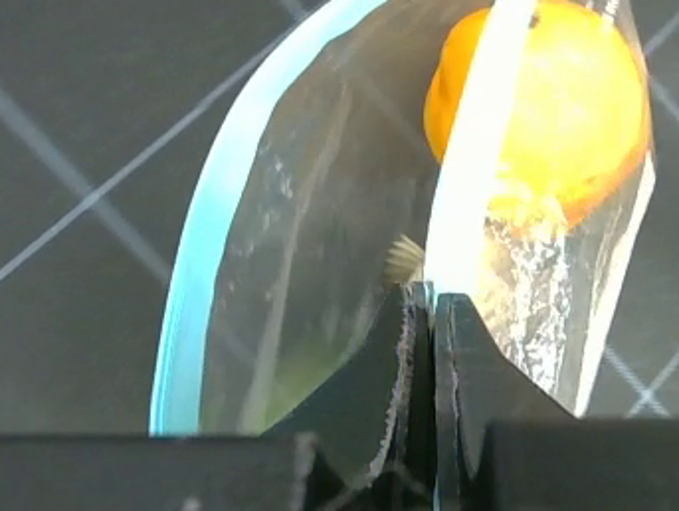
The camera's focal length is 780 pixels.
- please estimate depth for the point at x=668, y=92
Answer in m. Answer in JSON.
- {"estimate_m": 0.340}
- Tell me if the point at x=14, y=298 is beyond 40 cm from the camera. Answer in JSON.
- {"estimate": false}
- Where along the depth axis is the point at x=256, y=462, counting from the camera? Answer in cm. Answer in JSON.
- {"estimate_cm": 3.5}
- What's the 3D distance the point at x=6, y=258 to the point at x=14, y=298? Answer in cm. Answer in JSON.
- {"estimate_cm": 1.4}
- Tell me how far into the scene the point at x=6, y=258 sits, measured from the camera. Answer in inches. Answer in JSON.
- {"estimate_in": 11.6}
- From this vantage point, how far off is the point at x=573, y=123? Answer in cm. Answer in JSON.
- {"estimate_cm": 19.0}
